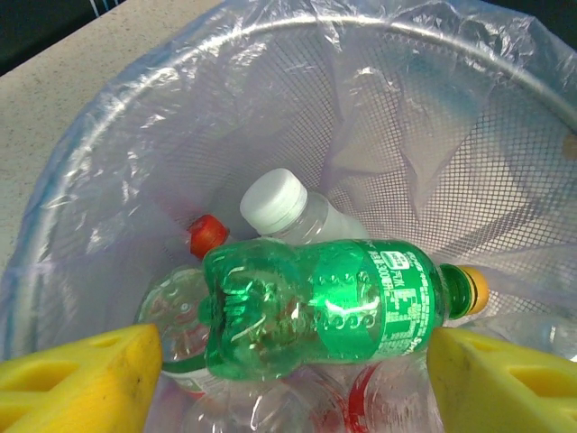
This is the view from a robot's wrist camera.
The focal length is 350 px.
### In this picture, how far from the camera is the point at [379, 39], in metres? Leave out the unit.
0.178

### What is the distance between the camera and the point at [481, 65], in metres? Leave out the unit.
0.181

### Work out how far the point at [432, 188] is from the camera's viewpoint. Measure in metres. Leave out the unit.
0.256

